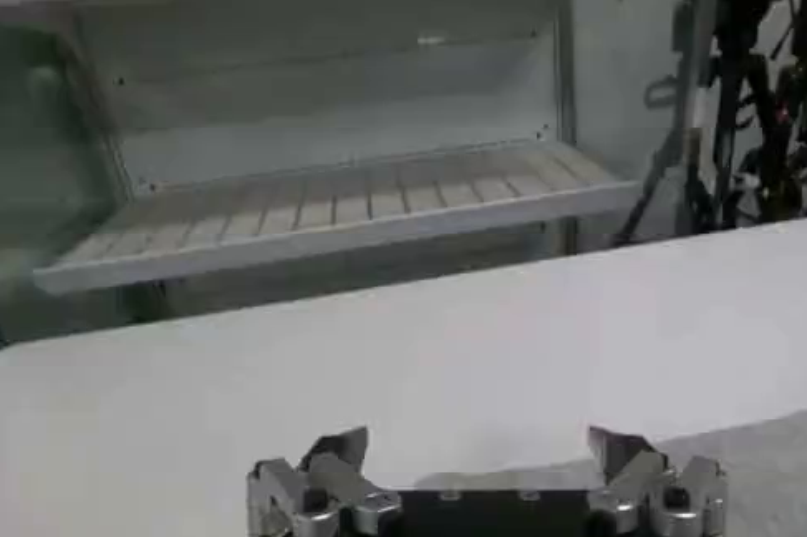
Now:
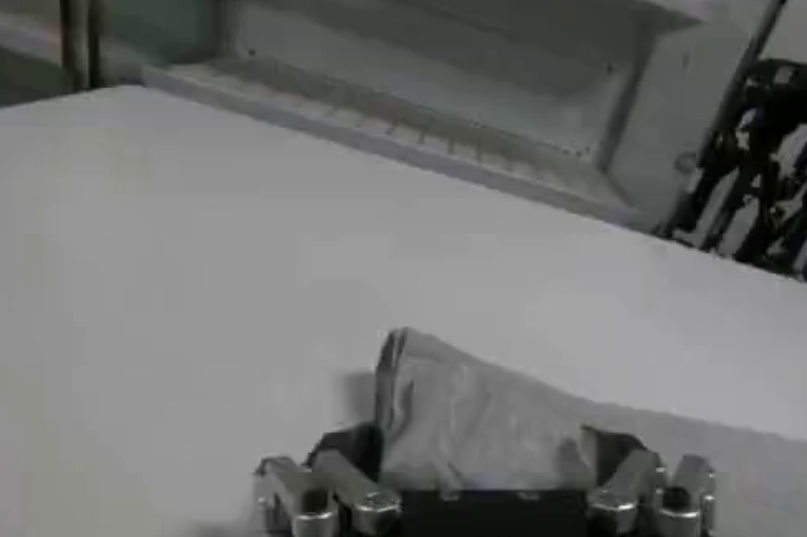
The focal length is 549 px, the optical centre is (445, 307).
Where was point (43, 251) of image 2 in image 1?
out of view
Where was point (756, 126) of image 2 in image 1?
[721, 25]
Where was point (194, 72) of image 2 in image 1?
[91, 249]
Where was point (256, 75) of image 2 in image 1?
[163, 213]
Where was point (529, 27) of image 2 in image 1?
[428, 29]
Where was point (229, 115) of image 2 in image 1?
[133, 330]
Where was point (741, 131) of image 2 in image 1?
[709, 37]
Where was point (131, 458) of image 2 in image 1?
out of view
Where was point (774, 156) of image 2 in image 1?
[755, 50]
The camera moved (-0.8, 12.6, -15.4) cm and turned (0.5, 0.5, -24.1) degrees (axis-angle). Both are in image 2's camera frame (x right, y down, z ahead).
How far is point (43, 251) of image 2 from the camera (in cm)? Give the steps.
Match in image 1: out of view, so can't triangulate
Depth ≈ 28.3 cm
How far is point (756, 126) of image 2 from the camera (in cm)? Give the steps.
Match in image 1: (721, 25)
Lens distortion: small
With the camera's turn undone = (721, 25) rotated by (-0.5, -0.5, 24.1) degrees = (803, 167)
Disparity in x = 803 − 756 = 47 px
Pixels from centre = 803 − 445 = 358 px
Depth = (focal length × move right − pixels from centre × move ahead) ÷ disparity = (549 × (-0.8) − 358 × (-15.4)) ÷ 47 = (-439.2 − (-5513.2)) ÷ 47 = 5074 ÷ 47 = 108.0 cm
